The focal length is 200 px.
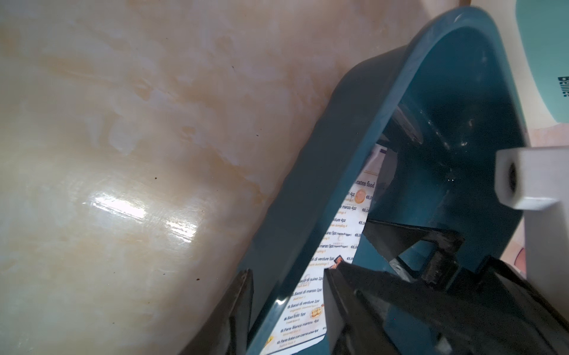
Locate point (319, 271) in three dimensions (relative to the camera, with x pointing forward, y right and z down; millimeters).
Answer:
(189, 32, 90)

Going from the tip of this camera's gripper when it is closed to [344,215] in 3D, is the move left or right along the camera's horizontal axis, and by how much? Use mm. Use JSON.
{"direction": "right", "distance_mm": 53}

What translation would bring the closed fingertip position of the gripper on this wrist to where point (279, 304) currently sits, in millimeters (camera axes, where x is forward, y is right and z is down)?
(-10, -3, 3)

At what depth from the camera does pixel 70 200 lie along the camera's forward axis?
10.2cm

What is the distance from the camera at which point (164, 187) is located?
0.392ft

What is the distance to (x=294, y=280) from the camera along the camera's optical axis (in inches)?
3.30

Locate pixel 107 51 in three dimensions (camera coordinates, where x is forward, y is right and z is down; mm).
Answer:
(94, -85, -53)

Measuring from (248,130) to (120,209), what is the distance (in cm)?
8.5

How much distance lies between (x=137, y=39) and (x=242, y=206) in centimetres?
10.6

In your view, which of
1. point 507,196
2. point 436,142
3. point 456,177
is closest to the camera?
point 507,196

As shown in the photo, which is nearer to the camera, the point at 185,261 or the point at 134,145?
the point at 134,145

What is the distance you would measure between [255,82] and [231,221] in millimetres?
92

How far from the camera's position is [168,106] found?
110mm

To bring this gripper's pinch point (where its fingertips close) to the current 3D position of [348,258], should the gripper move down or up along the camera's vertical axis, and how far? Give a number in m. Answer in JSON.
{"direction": "down", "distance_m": 0.034}

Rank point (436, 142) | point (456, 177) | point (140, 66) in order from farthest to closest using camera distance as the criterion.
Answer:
point (456, 177), point (436, 142), point (140, 66)

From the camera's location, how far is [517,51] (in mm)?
188

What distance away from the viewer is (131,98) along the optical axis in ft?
0.335

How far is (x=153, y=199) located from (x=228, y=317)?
8.6 cm

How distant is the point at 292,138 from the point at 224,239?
0.086 meters

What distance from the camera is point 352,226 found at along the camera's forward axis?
19.3 cm

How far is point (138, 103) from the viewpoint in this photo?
0.341 feet

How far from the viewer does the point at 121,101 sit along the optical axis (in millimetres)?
101

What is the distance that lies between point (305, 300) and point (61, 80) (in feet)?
0.727

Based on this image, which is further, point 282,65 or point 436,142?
point 436,142

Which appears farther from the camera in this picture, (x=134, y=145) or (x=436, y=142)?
(x=436, y=142)

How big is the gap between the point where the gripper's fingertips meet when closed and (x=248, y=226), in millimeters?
64

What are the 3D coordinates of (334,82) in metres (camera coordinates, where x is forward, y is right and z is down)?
(0.150, 0.036, -0.062)
